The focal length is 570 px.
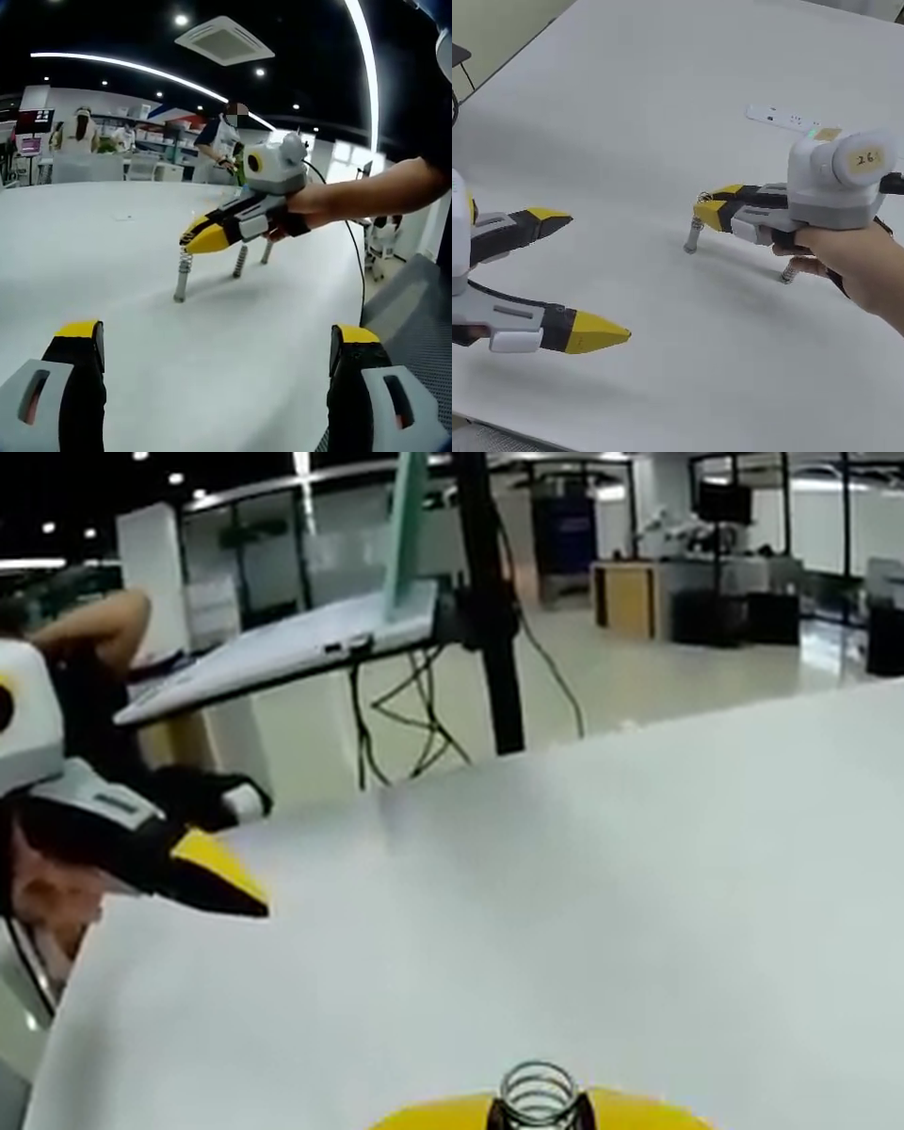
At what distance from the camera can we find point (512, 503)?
17.705 feet

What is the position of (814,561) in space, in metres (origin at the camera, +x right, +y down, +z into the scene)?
(3.631, -2.512, 4.719)

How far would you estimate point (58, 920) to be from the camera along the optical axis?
24.5 cm

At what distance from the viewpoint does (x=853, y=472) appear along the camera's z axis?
4.03 meters

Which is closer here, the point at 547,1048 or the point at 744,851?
the point at 547,1048

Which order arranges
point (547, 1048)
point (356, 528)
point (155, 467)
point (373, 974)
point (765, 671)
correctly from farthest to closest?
point (356, 528) → point (155, 467) → point (765, 671) → point (373, 974) → point (547, 1048)

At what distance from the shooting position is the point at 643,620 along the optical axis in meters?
4.86

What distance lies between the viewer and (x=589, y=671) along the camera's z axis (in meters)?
4.20

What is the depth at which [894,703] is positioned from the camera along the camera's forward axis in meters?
0.57

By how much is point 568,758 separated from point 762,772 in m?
0.18

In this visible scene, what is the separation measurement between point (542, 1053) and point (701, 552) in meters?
5.54

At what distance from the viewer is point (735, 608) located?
450.4cm

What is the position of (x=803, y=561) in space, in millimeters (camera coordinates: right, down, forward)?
(3480, -2475, 4714)

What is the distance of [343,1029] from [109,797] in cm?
15.5

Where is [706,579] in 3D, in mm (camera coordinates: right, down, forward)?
(2205, -1949, 4514)

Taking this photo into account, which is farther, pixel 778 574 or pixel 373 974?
pixel 778 574

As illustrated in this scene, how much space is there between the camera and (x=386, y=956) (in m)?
0.30

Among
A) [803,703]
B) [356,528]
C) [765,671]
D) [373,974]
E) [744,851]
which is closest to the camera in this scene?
[373,974]

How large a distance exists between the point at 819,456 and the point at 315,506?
17.050 feet

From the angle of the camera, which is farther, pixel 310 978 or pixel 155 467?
pixel 155 467

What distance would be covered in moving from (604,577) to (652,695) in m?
2.15

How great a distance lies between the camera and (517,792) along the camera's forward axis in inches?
18.45

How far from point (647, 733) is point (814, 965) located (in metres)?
0.36
